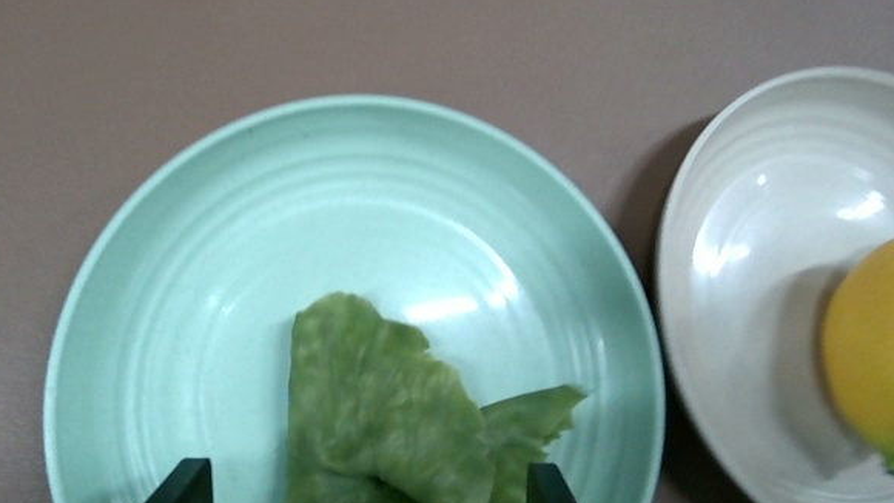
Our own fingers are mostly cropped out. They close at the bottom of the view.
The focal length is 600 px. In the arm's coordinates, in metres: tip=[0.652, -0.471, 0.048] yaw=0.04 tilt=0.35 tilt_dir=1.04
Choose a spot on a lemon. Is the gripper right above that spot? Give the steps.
Lemon: pixel (868, 352)
Spot straight below the gripper: (356, 479)
Gap right in the image ≈ 0.179 m
Gap up in the image ≈ 0.038 m
Image right, in the arm's axes = (cos(yaw), sin(yaw)) = (cos(0.04), sin(0.04)) = (0.999, 0.040)
Image up, in the arm's axes = (-sin(yaw), cos(yaw)) = (-0.040, 0.999)
Move = gap right × image right + gap up × image up = 0.179 × (0.999, 0.040) + 0.038 × (-0.040, 0.999) = (0.177, 0.045) m
New position = tip + move = (0.652, -0.471) + (0.177, 0.045) = (0.829, -0.426) m
Distance to move = √(0.177² + 0.045²) = 0.183 m
Lined up (within 0.02 m)? 0.183 ≥ 0.02, so no
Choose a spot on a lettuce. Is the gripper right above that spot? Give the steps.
Lettuce: pixel (389, 466)
Spot straight below the gripper: (356, 479)
Gap right in the image ≈ 0.011 m
Gap up in the image ≈ 0.005 m
Image right, in the arm's axes = (cos(yaw), sin(yaw)) = (cos(0.04), sin(0.04)) = (0.999, 0.040)
Image up, in the arm's axes = (-sin(yaw), cos(yaw)) = (-0.040, 0.999)
Move = gap right × image right + gap up × image up = 0.011 × (0.999, 0.040) + 0.005 × (-0.040, 0.999) = (0.011, 0.005) m
New position = tip + move = (0.652, -0.471) + (0.011, 0.005) = (0.663, -0.466) m
Distance to move = √(0.011² + 0.005²) = 0.012 m
Lined up (within 0.02 m)? 0.012 < 0.02, so yes
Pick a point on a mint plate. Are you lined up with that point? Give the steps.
Mint plate: pixel (142, 297)
Spot straight below the gripper: (356, 479)
Gap right in the image ≈ -0.070 m
Gap up in the image ≈ 0.061 m
Image right, in the arm's axes = (cos(yaw), sin(yaw)) = (cos(0.04), sin(0.04)) = (0.999, 0.040)
Image up, in the arm's axes = (-sin(yaw), cos(yaw)) = (-0.040, 0.999)
Move = gap right × image right + gap up × image up = -0.070 × (0.999, 0.040) + 0.061 × (-0.040, 0.999) = (-0.072, 0.058) m
New position = tip + move = (0.652, -0.471) + (-0.072, 0.058) = (0.580, -0.413) m
Distance to move = √((-0.072)² + 0.058²) = 0.092 m
Lined up (within 0.02 m)? 0.092 ≥ 0.02, so no
